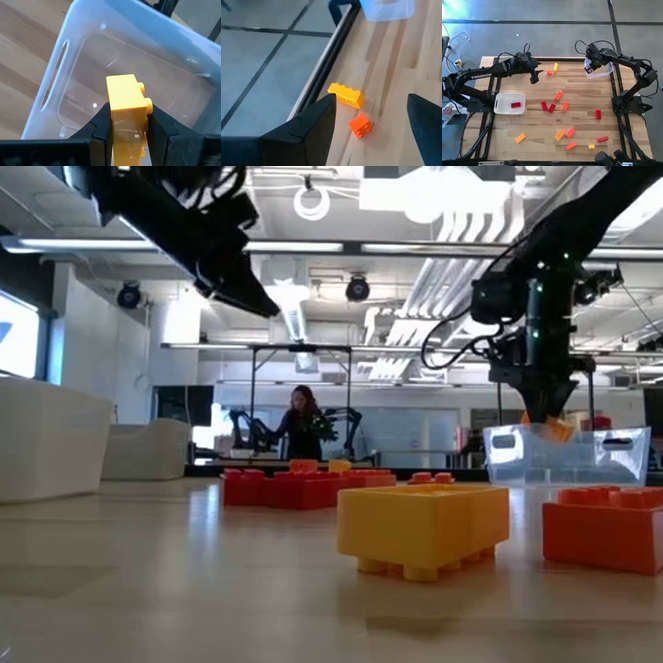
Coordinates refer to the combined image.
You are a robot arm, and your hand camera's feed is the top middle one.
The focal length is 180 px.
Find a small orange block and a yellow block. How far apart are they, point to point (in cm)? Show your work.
Small orange block: pixel (360, 125), depth ≈ 28.8 cm
Yellow block: pixel (345, 94), depth ≈ 32.8 cm
Difference across the image ≈ 5.2 cm
Depth difference = 32.8 - 28.8 = 4.0 cm
Straight-line distance = √(difference across the image² + depth difference²) = √(5.2² + 4.0²) = 6.6 cm
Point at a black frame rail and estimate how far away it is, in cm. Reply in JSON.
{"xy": [321, 75], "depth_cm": 39.0}
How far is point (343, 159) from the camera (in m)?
0.29
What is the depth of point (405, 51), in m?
0.39
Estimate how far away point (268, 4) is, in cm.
258.7
